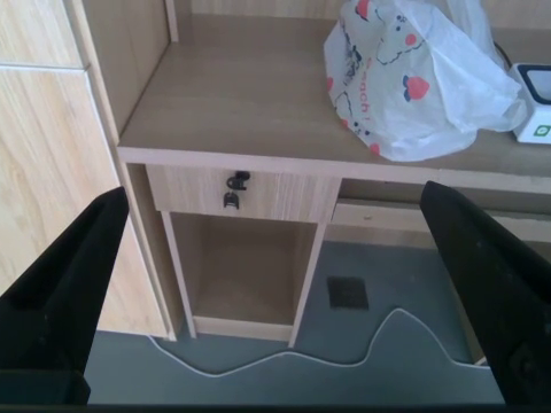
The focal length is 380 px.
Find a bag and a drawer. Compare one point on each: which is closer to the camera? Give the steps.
Bag: at (423, 87), depth ≈ 40.9 cm
Drawer: at (285, 196), depth ≈ 57.5 cm
Compare the depths: 40.9 < 57.5
Answer: bag
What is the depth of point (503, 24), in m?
0.770
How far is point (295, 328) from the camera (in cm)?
92.0
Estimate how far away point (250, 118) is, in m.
0.563
